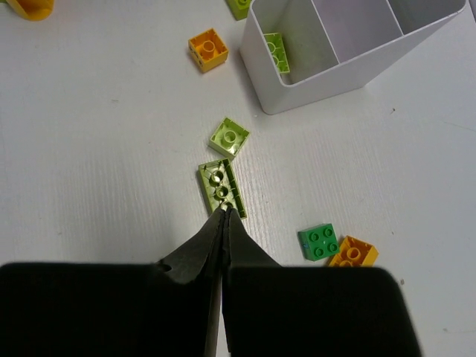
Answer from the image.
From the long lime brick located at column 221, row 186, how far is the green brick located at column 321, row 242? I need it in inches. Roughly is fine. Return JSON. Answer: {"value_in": 5}
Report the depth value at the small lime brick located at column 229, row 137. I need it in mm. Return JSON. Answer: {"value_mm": 314}
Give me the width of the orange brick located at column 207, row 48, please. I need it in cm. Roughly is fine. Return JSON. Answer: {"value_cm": 4}
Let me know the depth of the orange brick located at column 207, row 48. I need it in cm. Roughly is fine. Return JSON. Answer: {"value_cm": 32}
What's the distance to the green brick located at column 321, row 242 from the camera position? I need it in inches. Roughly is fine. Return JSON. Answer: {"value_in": 12}
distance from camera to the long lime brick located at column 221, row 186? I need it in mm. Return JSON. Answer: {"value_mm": 292}
